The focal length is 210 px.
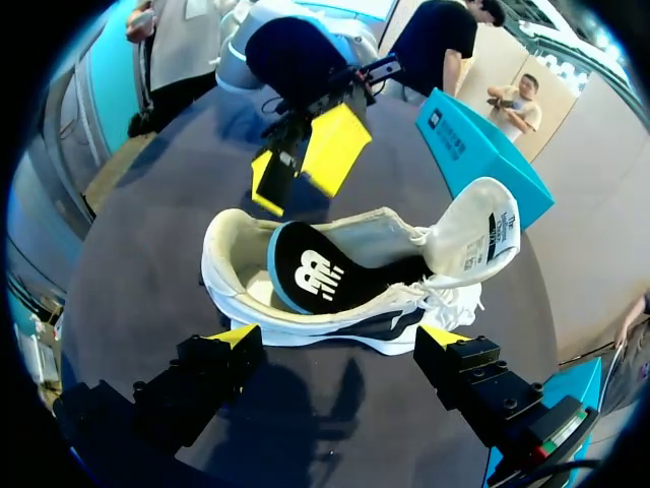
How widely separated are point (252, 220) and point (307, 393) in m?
0.160

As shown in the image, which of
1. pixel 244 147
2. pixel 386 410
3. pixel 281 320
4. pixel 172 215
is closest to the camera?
pixel 281 320

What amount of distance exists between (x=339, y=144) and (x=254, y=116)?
392 millimetres

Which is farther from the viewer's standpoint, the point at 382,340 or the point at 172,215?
the point at 172,215

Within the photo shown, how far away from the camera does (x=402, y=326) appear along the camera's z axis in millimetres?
170

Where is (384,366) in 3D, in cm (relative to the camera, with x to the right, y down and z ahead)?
(4.7, 12.1, 19.6)

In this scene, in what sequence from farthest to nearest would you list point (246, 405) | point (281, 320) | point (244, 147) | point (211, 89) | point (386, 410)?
point (211, 89), point (244, 147), point (386, 410), point (246, 405), point (281, 320)

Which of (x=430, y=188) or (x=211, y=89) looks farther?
(x=211, y=89)

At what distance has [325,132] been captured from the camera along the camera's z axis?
10.1cm

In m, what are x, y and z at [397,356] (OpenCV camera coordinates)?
(0.063, 0.115, 0.205)

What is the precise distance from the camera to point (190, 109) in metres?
0.345

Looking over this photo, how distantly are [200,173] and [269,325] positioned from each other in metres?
0.265

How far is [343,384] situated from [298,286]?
12.7cm

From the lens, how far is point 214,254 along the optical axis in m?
0.094

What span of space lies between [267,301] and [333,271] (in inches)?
2.23

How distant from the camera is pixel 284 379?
6.61 inches

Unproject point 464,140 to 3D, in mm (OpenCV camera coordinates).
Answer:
(260, -226, 346)

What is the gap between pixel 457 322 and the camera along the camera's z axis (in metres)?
0.194

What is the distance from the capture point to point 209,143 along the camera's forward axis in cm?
29.4

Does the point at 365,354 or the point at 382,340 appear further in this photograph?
the point at 365,354

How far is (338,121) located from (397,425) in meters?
0.271

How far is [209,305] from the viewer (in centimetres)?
18.1

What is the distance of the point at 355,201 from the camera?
30.1 centimetres
